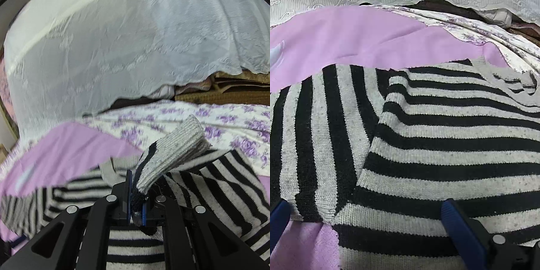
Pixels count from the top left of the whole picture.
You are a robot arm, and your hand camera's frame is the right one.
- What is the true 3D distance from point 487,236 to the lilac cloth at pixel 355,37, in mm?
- 326 mm
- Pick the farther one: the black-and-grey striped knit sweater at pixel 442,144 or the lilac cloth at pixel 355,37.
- the lilac cloth
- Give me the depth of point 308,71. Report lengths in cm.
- 20.6 cm
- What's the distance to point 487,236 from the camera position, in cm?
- 7.2 cm
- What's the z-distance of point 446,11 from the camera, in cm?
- 47.7 cm
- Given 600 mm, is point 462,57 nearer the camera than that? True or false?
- true
